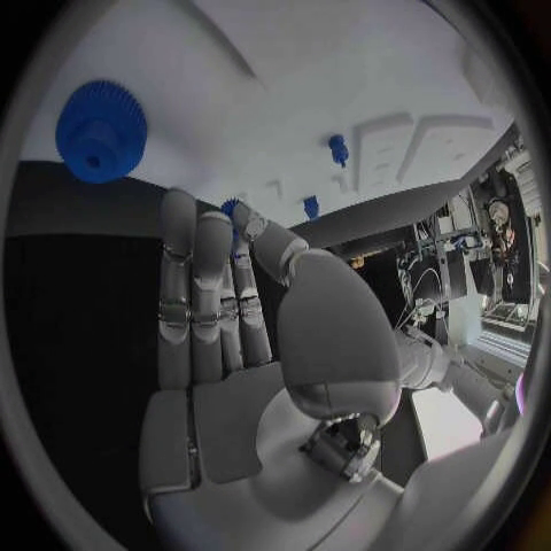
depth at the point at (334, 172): 15 centimeters.
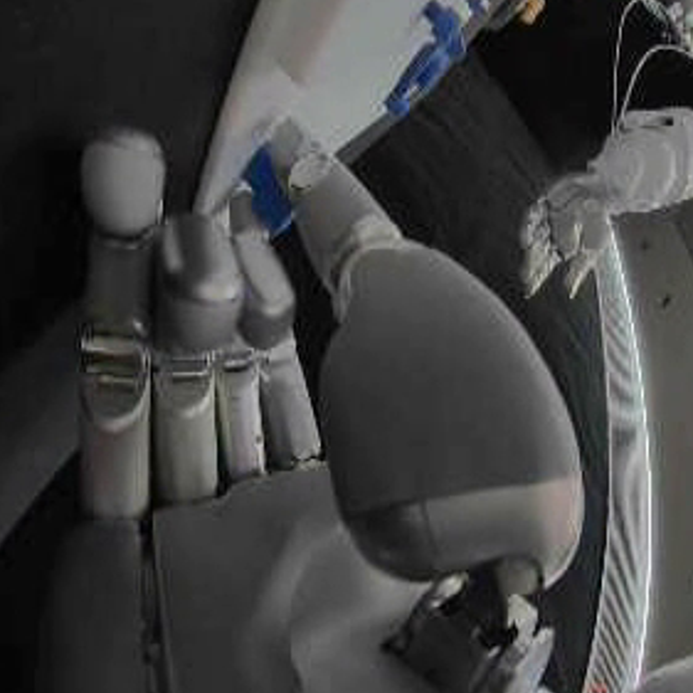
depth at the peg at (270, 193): 12 centimeters.
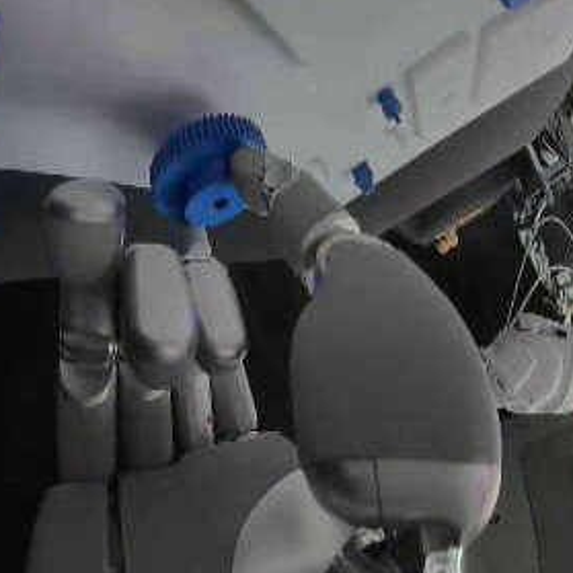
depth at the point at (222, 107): 13 centimeters.
